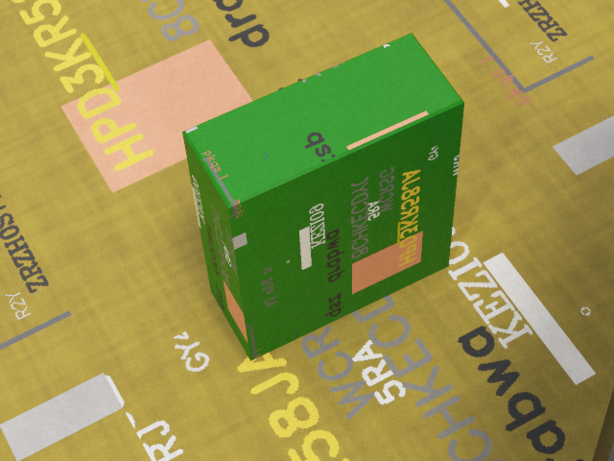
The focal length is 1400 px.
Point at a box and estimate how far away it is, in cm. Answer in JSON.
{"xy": [327, 192], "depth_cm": 39.7}
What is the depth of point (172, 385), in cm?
45.0
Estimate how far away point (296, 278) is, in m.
0.43
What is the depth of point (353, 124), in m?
0.39
